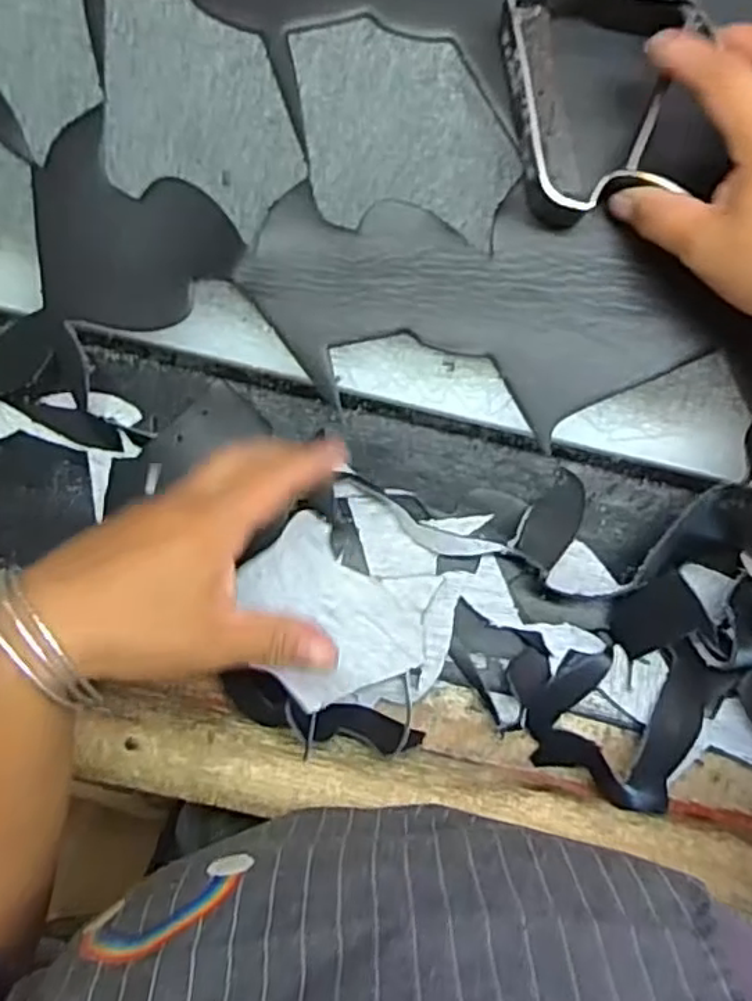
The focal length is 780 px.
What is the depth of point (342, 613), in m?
0.399
